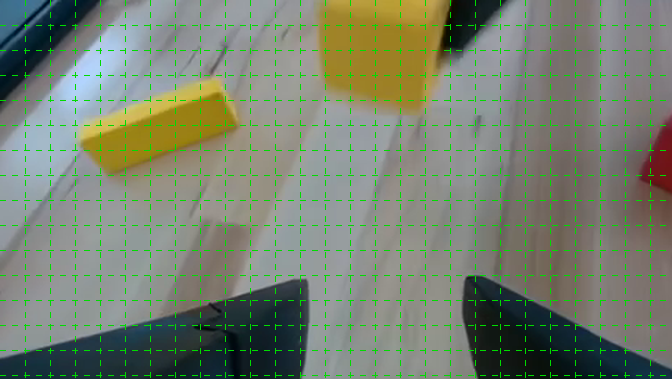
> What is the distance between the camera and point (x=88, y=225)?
22.9 centimeters
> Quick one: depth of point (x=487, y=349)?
8.9 centimeters
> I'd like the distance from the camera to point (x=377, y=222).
19.5 centimeters
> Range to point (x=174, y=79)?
29.0 centimeters
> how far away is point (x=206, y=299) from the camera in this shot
18.9 centimeters
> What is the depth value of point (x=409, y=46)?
11.5 centimeters
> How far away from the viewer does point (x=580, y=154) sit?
19.4 centimeters
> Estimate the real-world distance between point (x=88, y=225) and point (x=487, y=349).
20.6 centimeters
